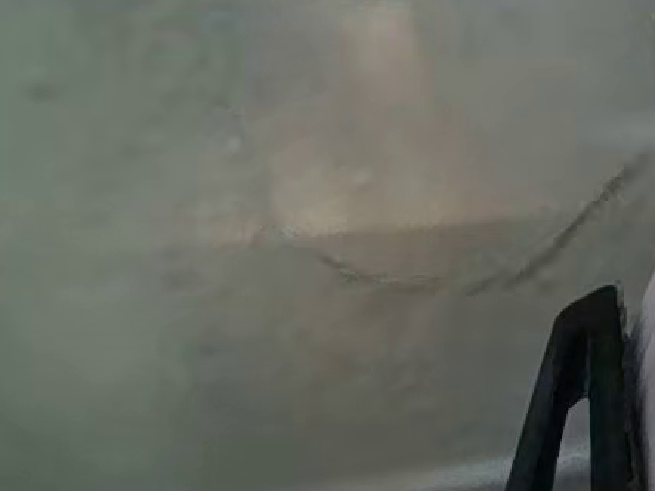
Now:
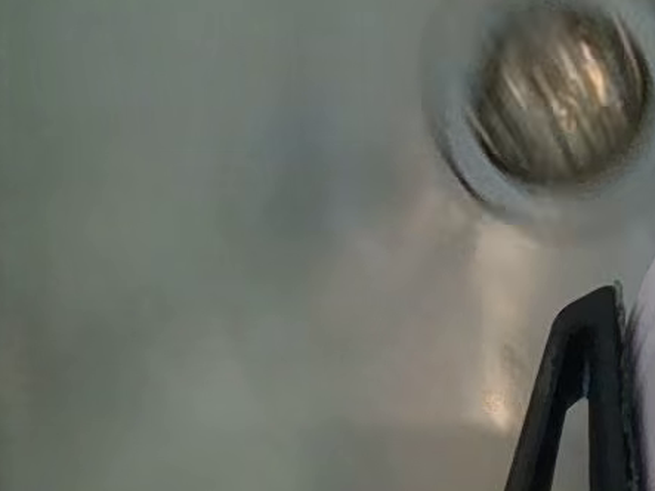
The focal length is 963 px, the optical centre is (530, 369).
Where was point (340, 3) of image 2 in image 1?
out of view
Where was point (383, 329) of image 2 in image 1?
[168, 126]
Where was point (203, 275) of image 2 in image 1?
out of view
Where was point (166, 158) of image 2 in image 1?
out of view
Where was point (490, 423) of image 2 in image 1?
[322, 231]
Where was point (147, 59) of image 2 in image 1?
out of view
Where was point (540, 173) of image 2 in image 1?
out of view
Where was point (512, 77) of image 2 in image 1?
out of view
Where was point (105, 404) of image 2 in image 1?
out of view
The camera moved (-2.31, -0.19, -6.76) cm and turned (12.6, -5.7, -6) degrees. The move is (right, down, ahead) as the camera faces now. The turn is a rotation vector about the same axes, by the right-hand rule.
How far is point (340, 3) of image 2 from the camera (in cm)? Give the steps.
In image 1: out of view, so can't triangulate
Depth by eye ≈ 41.2 cm
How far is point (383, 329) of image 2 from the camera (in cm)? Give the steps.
In image 1: (168, 126)
Lens distortion: small
With the camera's turn undone = (168, 126) rotated by (-12.6, 5.7, 6) degrees = (298, 317)
Shift in x = 298 - 383 = -85 px
Pixels from centre = 298 - 530 = -232 px
Depth = (focal length · move right - pixels from centre · move ahead) / shift = (963 · (-2.31) - (-232) · (-6.76)) / (-85) = (-2224.53 - 1568.32) / (-85) = -3792.85 / (-85) = 44.6 cm
